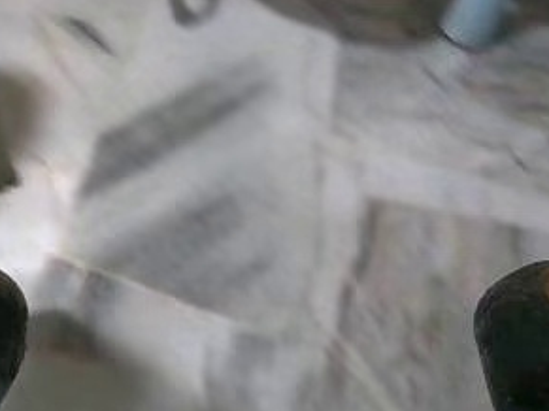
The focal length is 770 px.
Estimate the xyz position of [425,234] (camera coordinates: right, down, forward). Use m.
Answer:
(0.191, 0.040, 1.027)

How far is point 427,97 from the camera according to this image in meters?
1.19

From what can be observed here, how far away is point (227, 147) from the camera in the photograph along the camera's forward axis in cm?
107.4

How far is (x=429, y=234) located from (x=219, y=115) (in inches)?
13.13

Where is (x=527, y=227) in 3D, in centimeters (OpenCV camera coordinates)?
(32.7, 3.1, 105.8)

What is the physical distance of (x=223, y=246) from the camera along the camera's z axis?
0.97m

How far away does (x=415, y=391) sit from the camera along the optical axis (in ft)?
2.91

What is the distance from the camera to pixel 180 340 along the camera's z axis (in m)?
0.88

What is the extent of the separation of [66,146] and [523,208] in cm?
62.0

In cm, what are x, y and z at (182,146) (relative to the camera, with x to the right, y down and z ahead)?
(-12.9, -8.1, 106.6)

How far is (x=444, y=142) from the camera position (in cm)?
113.7

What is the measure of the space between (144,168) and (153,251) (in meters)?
0.14

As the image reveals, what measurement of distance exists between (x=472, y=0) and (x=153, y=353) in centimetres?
73.5

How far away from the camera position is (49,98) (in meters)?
1.09

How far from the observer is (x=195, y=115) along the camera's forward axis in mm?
1106

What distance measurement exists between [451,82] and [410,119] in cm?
11.4

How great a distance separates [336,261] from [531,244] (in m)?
0.26

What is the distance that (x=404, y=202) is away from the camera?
3.461 feet
